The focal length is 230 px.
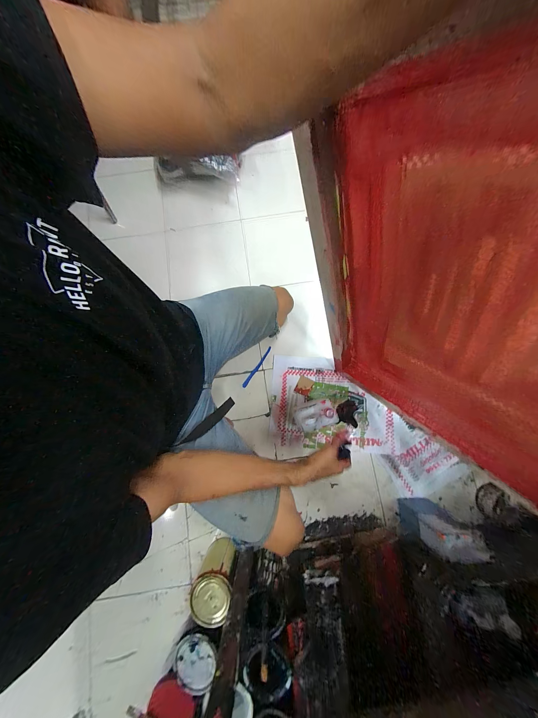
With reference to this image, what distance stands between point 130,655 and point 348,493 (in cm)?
74.7

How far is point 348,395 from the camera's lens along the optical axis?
2.479 ft

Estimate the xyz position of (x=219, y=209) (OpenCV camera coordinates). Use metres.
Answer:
(-0.196, -0.585, 0.892)

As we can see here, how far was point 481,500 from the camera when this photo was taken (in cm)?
67.8

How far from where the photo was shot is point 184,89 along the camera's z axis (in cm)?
17.7

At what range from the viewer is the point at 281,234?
89.5cm

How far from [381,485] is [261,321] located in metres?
0.62

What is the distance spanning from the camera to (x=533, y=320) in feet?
0.89

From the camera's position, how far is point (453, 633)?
45.2 cm

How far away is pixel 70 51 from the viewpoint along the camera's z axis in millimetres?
142

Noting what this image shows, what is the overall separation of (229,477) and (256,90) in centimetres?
48.6

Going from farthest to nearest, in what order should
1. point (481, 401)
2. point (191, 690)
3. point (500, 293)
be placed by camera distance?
point (191, 690)
point (481, 401)
point (500, 293)

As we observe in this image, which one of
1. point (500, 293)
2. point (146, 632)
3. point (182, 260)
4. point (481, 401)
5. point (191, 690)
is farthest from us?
point (182, 260)

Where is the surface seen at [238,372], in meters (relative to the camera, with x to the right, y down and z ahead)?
(-0.106, 0.047, 0.778)

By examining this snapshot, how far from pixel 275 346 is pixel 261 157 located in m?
0.78

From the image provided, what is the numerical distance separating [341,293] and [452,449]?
0.44 metres

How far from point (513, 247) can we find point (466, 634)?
2.308 ft

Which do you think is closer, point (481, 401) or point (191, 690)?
point (481, 401)

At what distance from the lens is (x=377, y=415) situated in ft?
2.42

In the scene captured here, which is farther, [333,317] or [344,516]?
[344,516]

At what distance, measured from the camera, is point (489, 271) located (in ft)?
0.91

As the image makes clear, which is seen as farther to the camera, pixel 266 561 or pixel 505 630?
pixel 266 561

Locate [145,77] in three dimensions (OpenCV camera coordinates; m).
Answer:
(-0.090, -0.206, 0.166)
